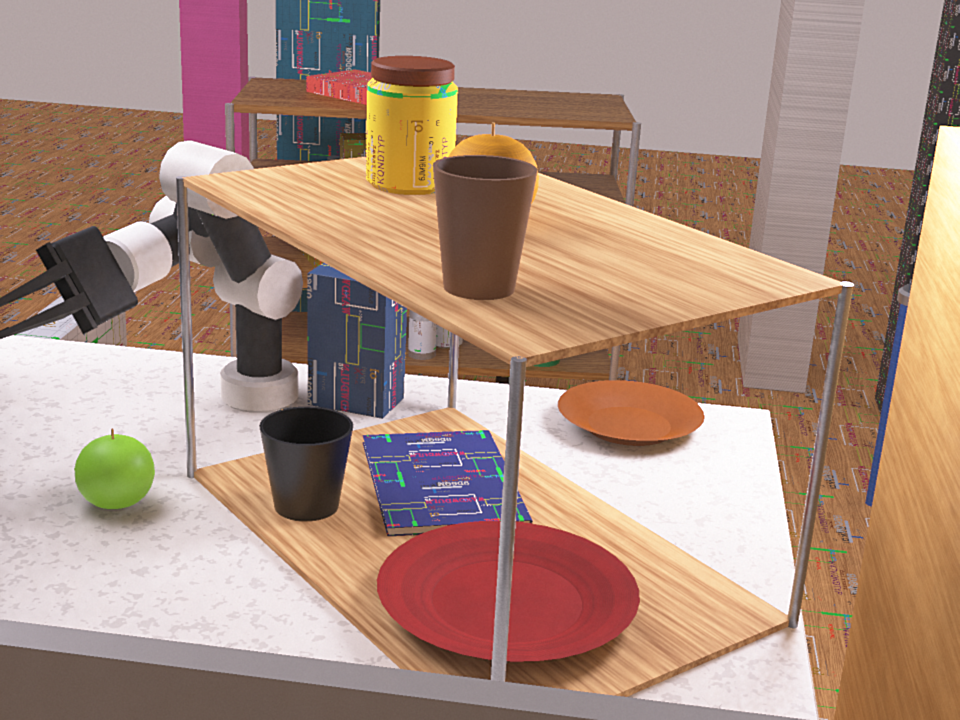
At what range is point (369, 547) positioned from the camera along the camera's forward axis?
3.765 ft

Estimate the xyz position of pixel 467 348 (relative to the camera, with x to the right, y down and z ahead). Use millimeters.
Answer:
(-27, -25, 2872)

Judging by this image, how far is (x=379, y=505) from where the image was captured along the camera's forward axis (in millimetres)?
1217

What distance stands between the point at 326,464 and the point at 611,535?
263 millimetres

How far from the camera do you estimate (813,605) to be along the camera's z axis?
2.330 metres

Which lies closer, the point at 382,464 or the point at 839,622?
the point at 382,464

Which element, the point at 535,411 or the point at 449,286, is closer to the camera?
the point at 449,286

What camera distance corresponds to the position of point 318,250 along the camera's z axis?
982 mm

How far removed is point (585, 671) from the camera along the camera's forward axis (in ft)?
3.257

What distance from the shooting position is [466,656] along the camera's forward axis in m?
1.003

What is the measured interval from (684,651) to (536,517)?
23.2 centimetres

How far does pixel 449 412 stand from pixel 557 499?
0.712ft

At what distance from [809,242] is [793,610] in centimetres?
214.2

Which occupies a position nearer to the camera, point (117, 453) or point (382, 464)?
point (117, 453)

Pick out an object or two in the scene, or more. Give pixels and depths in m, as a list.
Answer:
- book [437,479]: 1.254 m
- plate [547,591]: 1.087 m

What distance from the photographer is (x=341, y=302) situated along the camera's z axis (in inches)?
54.32

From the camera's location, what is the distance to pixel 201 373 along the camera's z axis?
59.21 inches

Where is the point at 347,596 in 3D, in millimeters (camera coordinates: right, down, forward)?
(-108, 192, 1073)
